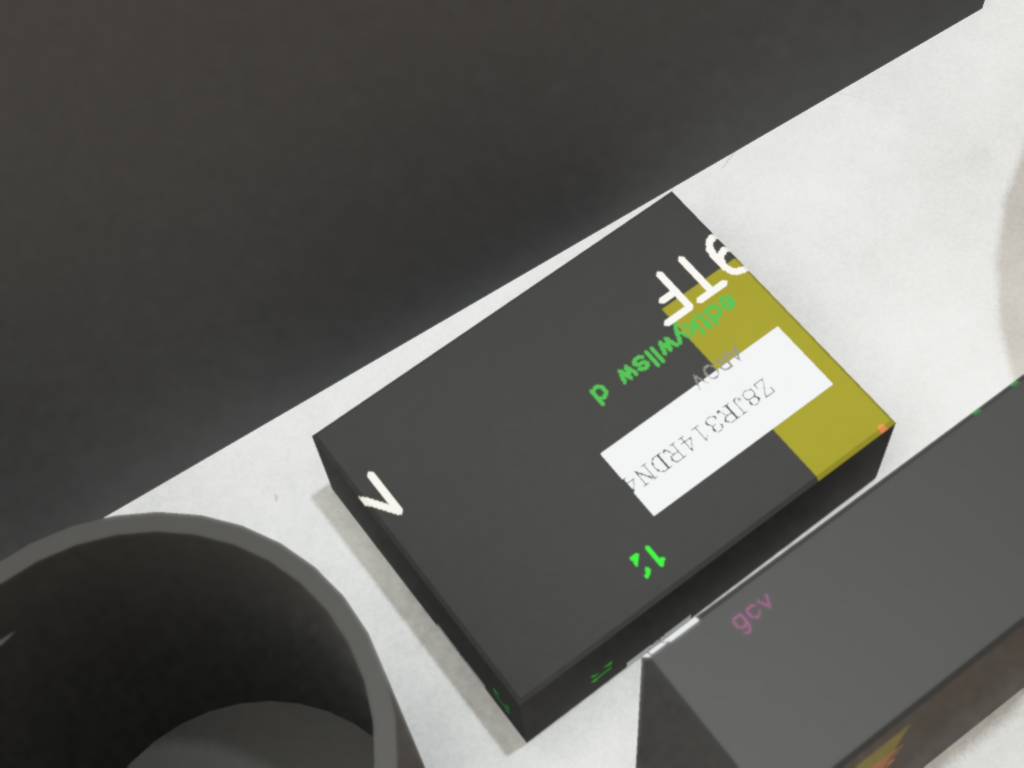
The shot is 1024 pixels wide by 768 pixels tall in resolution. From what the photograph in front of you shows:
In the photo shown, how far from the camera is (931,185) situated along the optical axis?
361 mm

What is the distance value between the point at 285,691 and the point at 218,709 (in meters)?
0.02

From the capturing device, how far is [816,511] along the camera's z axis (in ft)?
1.05

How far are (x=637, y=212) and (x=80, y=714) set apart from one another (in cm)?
16.0

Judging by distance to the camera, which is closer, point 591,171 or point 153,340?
point 153,340

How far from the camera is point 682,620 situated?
31.6cm

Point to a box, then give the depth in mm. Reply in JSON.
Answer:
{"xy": [602, 459], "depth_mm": 306}

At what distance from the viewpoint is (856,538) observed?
0.23m

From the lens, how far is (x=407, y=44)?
27.1 cm

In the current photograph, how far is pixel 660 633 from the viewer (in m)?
0.31

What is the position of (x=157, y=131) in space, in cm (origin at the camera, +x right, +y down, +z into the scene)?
(-5.4, -3.9, 25.3)

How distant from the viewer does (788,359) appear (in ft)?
1.03

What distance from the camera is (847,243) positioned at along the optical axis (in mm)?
355

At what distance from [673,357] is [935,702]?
10.0 cm

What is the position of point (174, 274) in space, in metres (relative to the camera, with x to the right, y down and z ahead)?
(-0.058, -0.019, 0.284)

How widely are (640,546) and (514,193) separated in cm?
7.7

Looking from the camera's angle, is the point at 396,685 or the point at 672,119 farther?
the point at 672,119

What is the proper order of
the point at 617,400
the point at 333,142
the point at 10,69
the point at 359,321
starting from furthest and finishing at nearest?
the point at 359,321 → the point at 617,400 → the point at 333,142 → the point at 10,69
